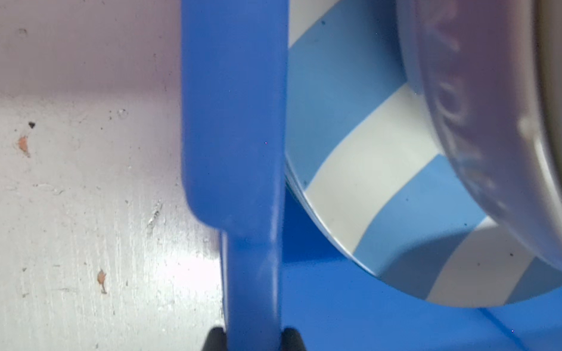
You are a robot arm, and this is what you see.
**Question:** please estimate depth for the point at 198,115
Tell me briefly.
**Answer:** Maybe 66 mm.

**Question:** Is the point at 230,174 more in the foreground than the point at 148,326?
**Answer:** yes

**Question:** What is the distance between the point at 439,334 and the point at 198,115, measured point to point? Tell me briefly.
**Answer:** Roughly 118 mm in a straight line.

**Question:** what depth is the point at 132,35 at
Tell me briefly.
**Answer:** It's about 150 mm away.

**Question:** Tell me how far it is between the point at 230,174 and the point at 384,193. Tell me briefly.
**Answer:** They're about 78 mm apart.

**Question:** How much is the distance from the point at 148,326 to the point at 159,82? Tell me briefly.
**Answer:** Just about 106 mm.

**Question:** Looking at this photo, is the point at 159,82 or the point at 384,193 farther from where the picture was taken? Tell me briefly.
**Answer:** The point at 159,82 is further away.

